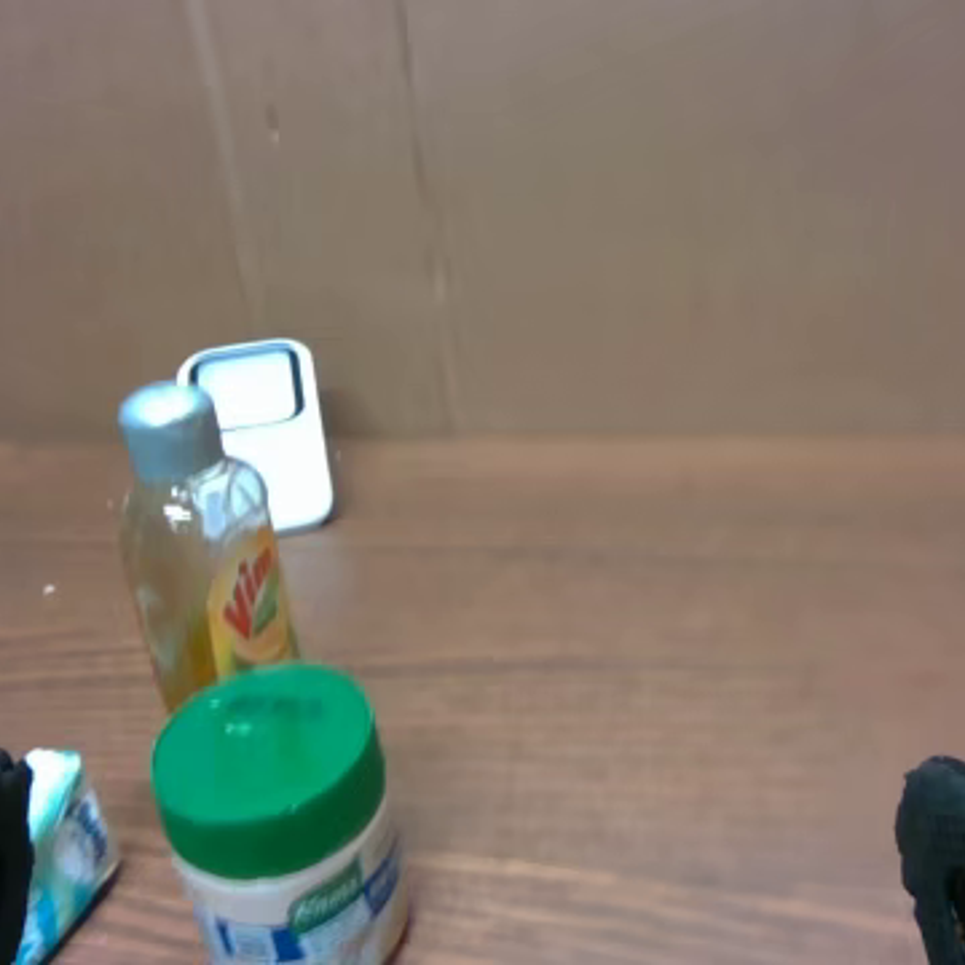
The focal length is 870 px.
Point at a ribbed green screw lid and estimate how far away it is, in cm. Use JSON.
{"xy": [269, 765], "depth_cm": 24.3}
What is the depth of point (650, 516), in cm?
51.9
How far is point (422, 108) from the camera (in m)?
0.554
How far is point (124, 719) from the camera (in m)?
0.395
